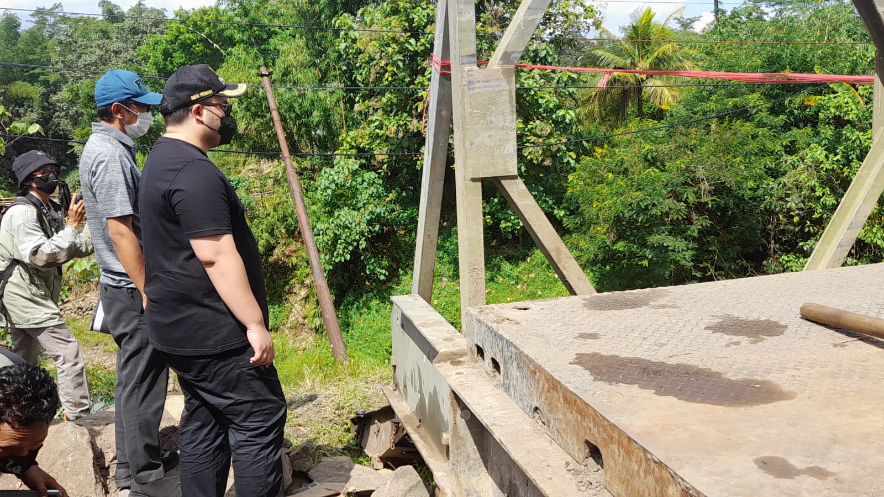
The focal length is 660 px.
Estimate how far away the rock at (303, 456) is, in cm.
354.5
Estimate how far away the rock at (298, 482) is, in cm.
336.2
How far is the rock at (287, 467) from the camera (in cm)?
320.5
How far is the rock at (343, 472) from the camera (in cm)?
337.1
